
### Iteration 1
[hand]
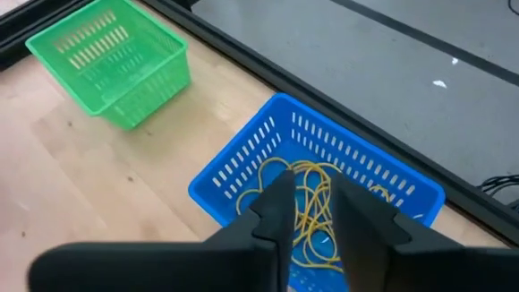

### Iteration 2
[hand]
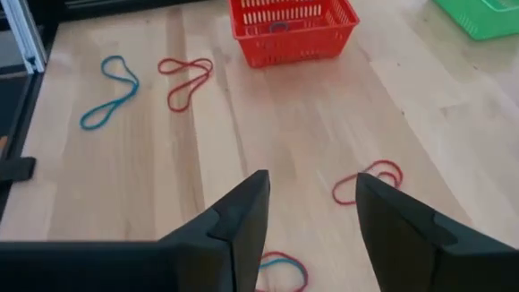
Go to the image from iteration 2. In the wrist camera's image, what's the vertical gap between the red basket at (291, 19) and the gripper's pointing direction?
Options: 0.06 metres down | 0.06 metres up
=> 0.06 metres up
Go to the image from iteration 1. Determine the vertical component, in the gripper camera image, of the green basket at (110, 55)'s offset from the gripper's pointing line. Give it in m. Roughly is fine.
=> 0.02 metres up
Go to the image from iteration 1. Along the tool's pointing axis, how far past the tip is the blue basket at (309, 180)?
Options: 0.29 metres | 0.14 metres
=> 0.14 metres
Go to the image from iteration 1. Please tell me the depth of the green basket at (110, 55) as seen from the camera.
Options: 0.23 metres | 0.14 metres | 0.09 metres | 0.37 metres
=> 0.37 metres
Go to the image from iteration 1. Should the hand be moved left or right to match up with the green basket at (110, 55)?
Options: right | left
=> left
